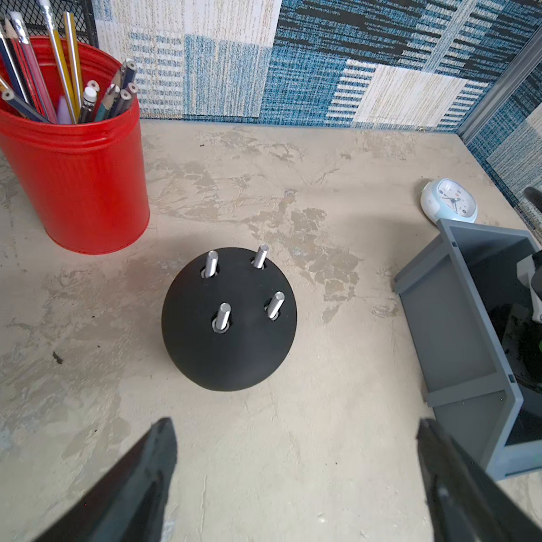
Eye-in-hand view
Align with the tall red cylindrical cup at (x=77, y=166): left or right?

left

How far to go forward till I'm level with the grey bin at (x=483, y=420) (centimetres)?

approx. 14.0 centimetres

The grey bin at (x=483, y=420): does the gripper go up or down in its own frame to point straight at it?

down

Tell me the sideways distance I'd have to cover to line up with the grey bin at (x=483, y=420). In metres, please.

0.183 metres to the right

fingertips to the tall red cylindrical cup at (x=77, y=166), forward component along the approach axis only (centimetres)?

approx. 18.3 centimetres

